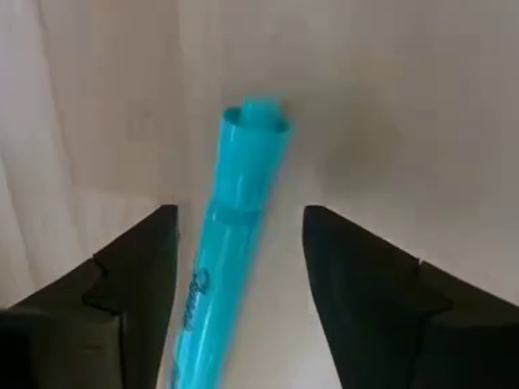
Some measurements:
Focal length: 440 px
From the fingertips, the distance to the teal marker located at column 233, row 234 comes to 1 cm.
